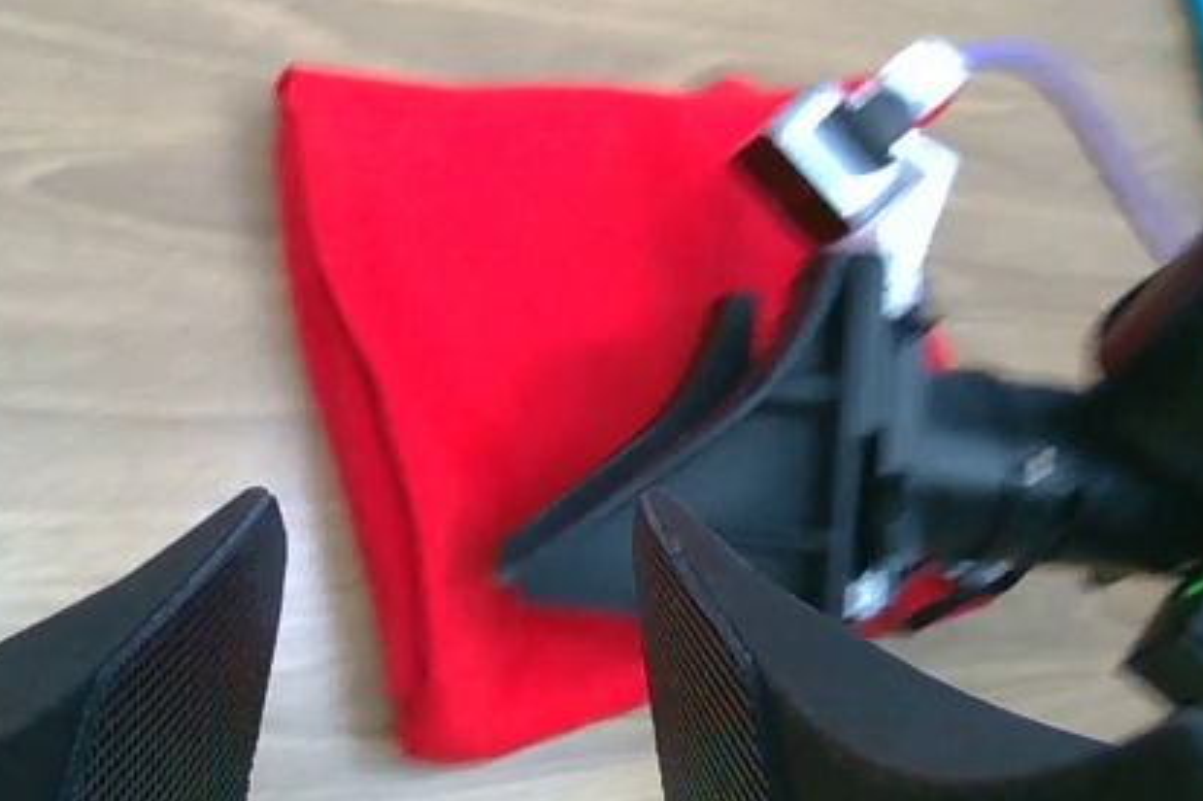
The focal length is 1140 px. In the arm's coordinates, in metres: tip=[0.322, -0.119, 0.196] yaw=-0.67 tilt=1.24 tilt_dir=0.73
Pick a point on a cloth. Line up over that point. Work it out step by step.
Cloth: pixel (508, 257)
Where the gripper would land: (166, 642)
Gap right in the picture ≈ 0.095 m
Gap up in the picture ≈ 0.126 m
Picture right, in the arm's axes = (cos(yaw), sin(yaw)) = (cos(-0.67), sin(-0.67)) = (0.784, -0.621)
Picture up, in the arm's axes = (-sin(yaw), cos(yaw)) = (0.621, 0.784)
Move = gap right × picture right + gap up × picture up = 0.095 × (0.784, -0.621) + 0.126 × (0.621, 0.784) = (0.153, 0.040) m
New position = tip + move = (0.322, -0.119) + (0.153, 0.040) = (0.475, -0.079) m
Length of the move = √(0.153² + 0.040²) = 0.158 m
Already lined up (within 0.02 m)? 0.158 ≥ 0.02, so no
